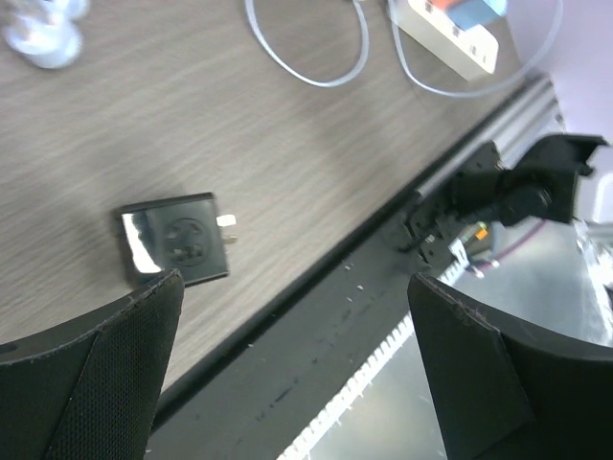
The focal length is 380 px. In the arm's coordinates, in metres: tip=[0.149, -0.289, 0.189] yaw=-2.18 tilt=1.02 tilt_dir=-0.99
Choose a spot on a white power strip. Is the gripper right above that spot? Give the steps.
White power strip: at (469, 52)
Where the gripper would land: (206, 265)
Offset right in the image ≈ 0.322 m
Offset up in the image ≈ 0.245 m
Image right, in the arm's axes = (cos(yaw), sin(yaw)) = (cos(-2.18), sin(-2.18)) = (-0.572, -0.820)
Image up, in the arm's axes = (-sin(yaw), cos(yaw)) = (0.820, -0.572)
Move = offset right × image right + offset up × image up = 0.322 × (-0.572, -0.820) + 0.245 × (0.820, -0.572) = (0.017, -0.404) m
New position = tip + move = (0.149, -0.289) + (0.017, -0.404) = (0.166, -0.693) m
Distance to move = √(0.017² + (-0.404)²) = 0.404 m
Lined up (within 0.02 m)? 0.404 ≥ 0.02, so no
